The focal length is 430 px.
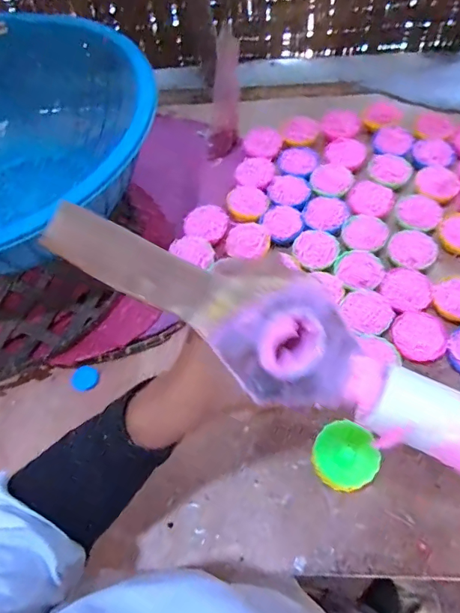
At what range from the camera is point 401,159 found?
0.634 meters

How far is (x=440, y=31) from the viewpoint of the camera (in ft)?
2.628

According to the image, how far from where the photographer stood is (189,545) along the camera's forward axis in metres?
0.428

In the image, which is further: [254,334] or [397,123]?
[397,123]

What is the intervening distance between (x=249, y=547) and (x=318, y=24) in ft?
2.896

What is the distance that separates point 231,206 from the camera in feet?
1.996

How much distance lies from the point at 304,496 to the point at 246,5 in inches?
33.01

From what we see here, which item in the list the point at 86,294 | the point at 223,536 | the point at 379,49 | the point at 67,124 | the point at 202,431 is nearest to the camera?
the point at 223,536

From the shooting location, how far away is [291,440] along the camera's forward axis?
480 millimetres

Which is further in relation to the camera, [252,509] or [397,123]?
[397,123]

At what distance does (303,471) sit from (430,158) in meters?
0.489

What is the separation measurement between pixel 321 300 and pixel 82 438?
227 mm

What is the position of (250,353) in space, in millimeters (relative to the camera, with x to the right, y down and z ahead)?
(11, 25, 231)

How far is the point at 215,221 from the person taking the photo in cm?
59.1

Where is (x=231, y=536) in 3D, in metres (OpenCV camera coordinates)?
(0.002, 0.233, 0.433)

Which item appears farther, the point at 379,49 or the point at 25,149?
the point at 379,49

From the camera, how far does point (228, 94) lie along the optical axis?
25.90 inches

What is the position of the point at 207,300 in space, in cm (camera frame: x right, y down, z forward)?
(-1.2, -0.3, 22.0)

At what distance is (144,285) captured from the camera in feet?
0.689

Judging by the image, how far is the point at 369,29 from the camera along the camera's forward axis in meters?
0.816

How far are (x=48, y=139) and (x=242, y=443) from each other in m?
0.556

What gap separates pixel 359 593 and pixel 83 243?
1.195m

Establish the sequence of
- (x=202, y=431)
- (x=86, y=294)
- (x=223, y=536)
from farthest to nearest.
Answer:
(x=86, y=294), (x=202, y=431), (x=223, y=536)
